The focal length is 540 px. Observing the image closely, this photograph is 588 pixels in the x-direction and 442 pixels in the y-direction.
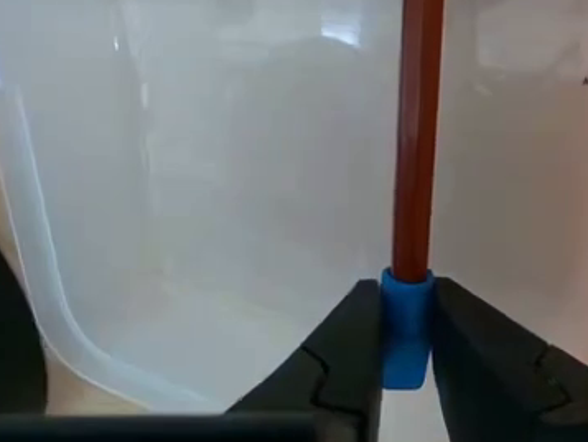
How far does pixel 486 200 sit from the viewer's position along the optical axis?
4.00 inches

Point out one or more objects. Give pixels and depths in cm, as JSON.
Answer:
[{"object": "box", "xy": [200, 114], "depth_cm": 13.1}, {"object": "red pencil", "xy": [420, 81], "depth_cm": 8.3}]

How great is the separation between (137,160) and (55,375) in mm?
118

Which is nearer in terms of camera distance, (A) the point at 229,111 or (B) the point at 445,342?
(B) the point at 445,342

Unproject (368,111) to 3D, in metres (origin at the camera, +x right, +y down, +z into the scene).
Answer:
(0.015, -0.022, 0.107)

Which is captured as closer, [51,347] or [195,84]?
[195,84]

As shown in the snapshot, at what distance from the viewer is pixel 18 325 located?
218 mm

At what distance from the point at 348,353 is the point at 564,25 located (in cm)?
6.4

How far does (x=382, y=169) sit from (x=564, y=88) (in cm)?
4.0

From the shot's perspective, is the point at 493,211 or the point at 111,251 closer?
the point at 493,211

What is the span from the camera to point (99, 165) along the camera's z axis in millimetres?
160

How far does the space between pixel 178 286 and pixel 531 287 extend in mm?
100

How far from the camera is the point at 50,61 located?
0.155m

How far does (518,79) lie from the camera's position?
0.296 feet

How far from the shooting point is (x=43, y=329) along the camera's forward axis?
214mm

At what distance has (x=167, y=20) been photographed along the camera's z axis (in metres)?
0.126

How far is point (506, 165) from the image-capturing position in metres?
0.097

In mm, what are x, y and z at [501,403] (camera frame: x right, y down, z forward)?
(27, 23, 66)
